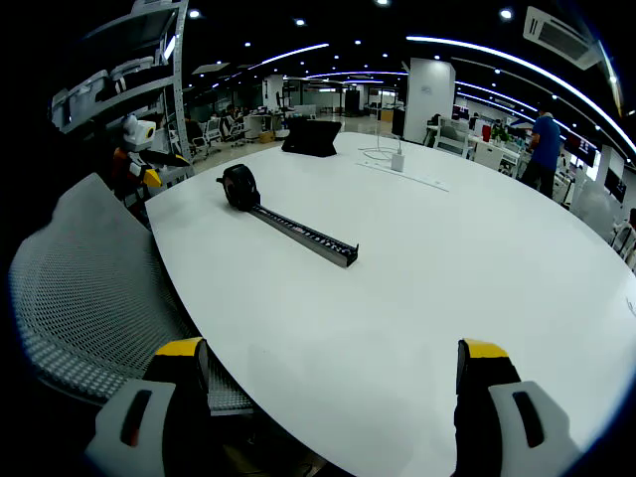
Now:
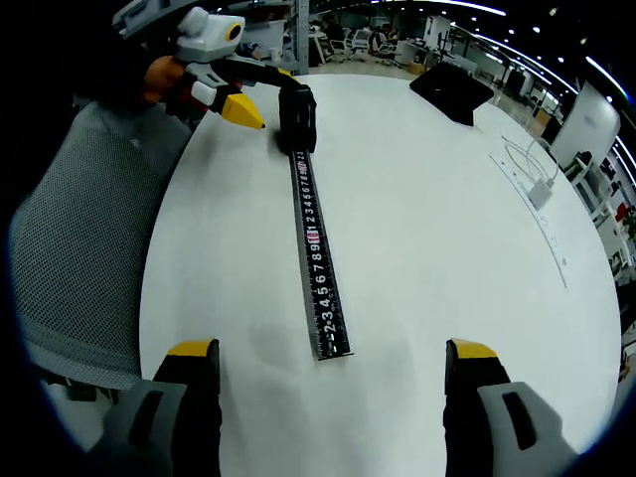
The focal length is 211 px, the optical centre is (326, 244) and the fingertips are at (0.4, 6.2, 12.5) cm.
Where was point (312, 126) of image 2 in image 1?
[254, 191]
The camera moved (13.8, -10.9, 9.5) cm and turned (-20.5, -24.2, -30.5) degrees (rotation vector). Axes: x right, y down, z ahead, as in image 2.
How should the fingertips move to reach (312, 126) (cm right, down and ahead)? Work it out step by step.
Match in image 1: (254, 191)
Lens distortion: noticeable, but triangulation still works here
Without the rotation = (254, 191) rotated by (20.5, 24.2, 30.5) degrees = (403, 92)
Disparity in x = 403 - 312 = 91 px
Pixels from centre = 403 - 326 = 77 px
Depth = (focal length * move right - pixels from centre * move ahead) / disparity = (211 * 13.8 - 77 * 9.5) / 91 = (2911.8 - 731.5) / 91 = 2180.3 / 91 = 24.0 cm
Right of the camera: about -1.7 cm
Down from the camera: about -15.1 cm
From the fingertips = (right, down, depth) - fingertips = (-1.7, -15.1, 24.0) - (0.4, 6.2, 12.5) = (-2.1, -21.3, 11.5) cm
Between the fingers? no
